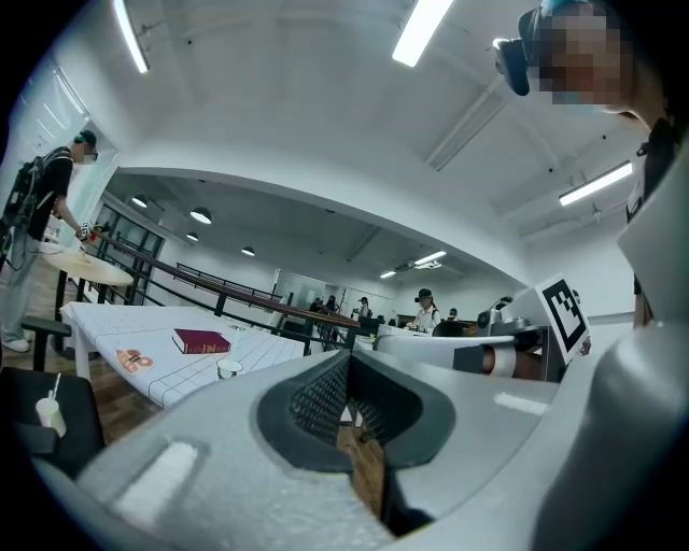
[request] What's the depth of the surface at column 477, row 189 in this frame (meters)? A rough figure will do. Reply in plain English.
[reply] 2.2 m, roughly.
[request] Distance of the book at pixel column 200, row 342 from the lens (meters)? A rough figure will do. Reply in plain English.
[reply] It's about 0.5 m away.
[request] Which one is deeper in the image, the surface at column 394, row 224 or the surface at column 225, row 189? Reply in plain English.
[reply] The surface at column 225, row 189, it's more distant.
